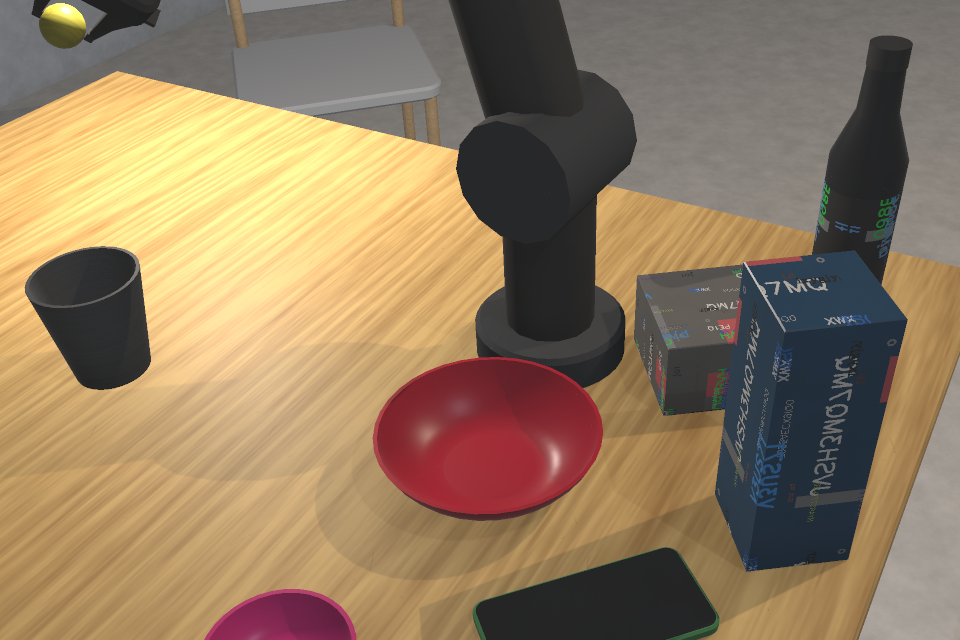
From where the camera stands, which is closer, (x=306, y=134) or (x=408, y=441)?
(x=408, y=441)

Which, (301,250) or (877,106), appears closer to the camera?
(877,106)

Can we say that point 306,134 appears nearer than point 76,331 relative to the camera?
No

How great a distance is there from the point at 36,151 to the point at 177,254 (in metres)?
0.338

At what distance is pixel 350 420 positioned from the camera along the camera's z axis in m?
0.783

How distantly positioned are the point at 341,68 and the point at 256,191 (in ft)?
4.096

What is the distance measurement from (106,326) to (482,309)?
0.978ft

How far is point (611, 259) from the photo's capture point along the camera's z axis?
94.8cm

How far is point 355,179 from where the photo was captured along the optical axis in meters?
1.103

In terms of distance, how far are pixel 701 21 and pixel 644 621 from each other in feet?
11.059

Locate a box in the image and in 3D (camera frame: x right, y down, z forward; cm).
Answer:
(804,406), at (18.2, 4.9, 56.4)

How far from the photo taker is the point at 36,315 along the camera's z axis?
922 millimetres

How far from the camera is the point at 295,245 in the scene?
99.8 centimetres

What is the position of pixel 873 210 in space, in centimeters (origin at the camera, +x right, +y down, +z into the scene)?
(31.0, -8.6, 79.2)

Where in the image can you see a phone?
[605, 604]

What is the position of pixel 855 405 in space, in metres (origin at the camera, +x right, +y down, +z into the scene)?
(0.212, 0.048, 0.568)

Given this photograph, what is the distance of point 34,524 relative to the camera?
27.99 inches

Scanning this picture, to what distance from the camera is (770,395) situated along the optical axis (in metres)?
0.564

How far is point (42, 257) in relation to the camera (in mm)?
1004
